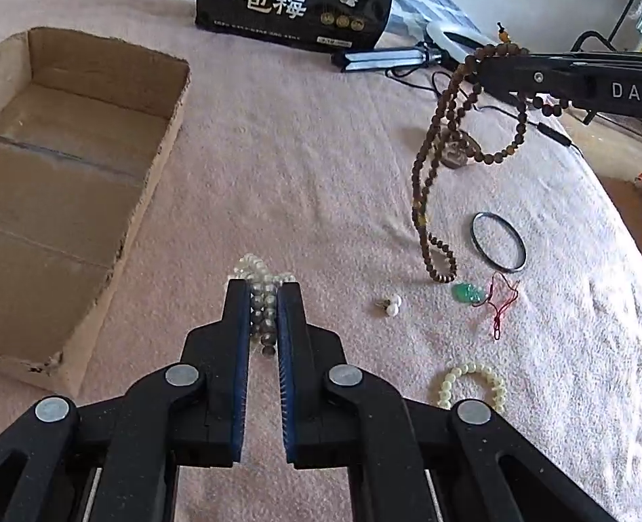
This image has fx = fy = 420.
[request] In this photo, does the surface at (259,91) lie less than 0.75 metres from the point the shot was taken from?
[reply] yes
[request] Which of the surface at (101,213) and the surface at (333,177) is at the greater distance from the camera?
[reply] the surface at (333,177)
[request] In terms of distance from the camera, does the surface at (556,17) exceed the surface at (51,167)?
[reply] yes
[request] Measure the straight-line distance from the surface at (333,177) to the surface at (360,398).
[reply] roughly 0.296 metres
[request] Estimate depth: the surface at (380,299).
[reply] roughly 0.304 metres
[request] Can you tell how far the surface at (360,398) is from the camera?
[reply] roughly 0.081 metres
